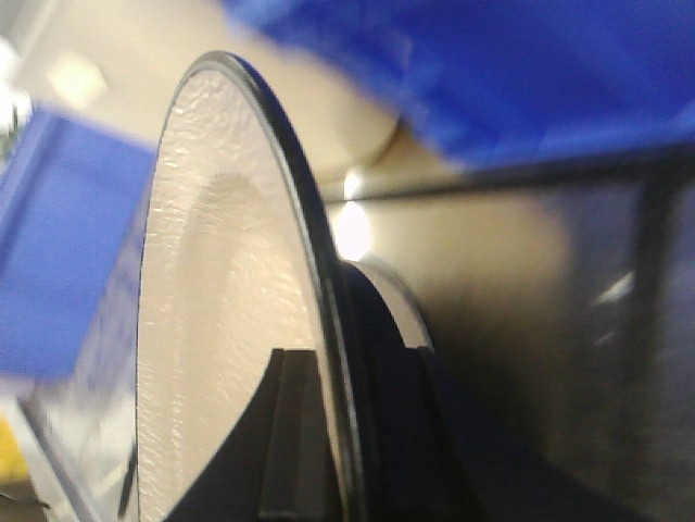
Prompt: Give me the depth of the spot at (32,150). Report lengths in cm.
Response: 68.9 centimeters

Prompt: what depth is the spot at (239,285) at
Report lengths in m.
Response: 0.203 meters

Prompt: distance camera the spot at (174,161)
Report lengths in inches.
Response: 8.6 inches

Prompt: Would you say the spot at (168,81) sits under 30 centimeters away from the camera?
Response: No

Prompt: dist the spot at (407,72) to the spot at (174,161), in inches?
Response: 4.3 inches

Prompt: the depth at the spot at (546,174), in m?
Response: 0.277 meters

